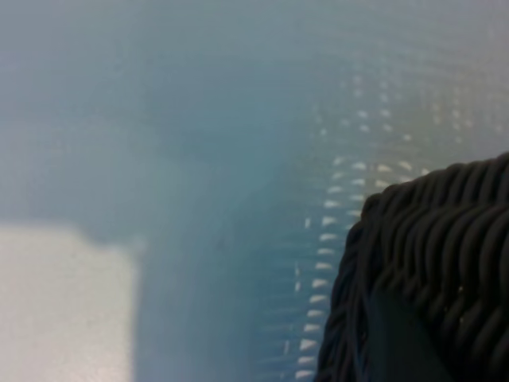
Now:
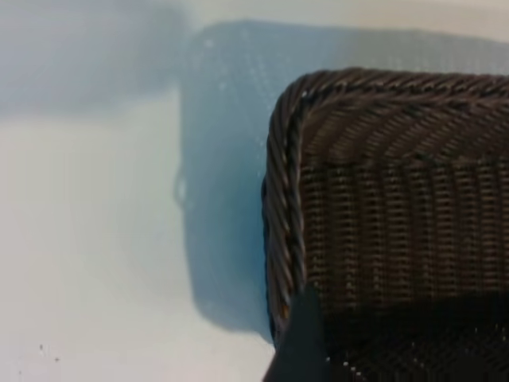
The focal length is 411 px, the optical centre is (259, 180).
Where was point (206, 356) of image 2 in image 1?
out of view
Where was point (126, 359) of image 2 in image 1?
out of view
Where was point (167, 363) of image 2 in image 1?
out of view
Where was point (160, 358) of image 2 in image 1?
out of view
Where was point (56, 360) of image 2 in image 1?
out of view
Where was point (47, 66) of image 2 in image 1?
out of view
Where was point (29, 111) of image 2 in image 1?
out of view
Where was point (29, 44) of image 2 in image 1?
out of view
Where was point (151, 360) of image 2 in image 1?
out of view
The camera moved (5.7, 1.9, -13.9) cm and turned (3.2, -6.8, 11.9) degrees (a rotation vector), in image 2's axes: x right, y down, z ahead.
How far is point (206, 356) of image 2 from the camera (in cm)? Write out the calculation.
Same point in image 1: out of view, so can't triangulate
Depth ≈ 41.3 cm
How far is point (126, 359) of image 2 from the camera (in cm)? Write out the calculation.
Same point in image 1: out of view, so can't triangulate
Depth ≈ 38.6 cm
